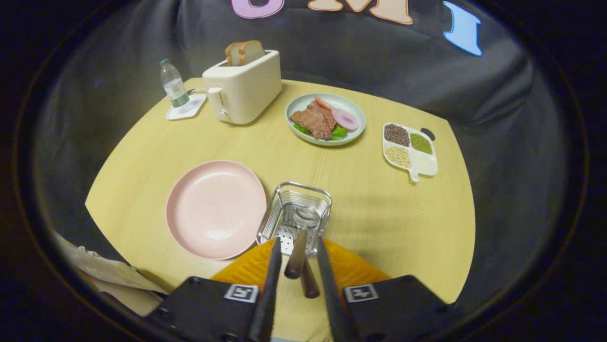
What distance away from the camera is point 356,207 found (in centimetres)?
32.9

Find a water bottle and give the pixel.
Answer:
(173, 82)

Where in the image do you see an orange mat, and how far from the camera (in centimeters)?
(359, 272), 8.6 centimeters

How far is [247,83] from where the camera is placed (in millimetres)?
338

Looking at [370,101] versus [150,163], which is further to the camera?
[370,101]

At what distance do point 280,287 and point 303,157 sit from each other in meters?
0.301

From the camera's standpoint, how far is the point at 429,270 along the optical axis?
245 mm

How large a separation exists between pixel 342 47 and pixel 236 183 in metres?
0.589

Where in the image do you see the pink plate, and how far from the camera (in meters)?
(216,209), 0.308 meters

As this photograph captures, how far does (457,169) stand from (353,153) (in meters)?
0.337

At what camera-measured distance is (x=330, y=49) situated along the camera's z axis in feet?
1.582

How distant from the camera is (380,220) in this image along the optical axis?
315 mm

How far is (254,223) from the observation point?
0.290 metres

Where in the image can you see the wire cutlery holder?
[294,214]

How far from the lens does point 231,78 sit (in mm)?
303

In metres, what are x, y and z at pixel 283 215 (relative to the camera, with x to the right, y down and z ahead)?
(-0.034, 0.086, 0.291)

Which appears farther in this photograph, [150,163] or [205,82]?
[150,163]

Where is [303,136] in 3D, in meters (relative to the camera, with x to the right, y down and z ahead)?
(0.001, -0.087, 0.385)

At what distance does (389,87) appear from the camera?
539 mm

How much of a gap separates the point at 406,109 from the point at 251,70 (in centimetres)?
51.1

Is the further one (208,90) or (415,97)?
(415,97)
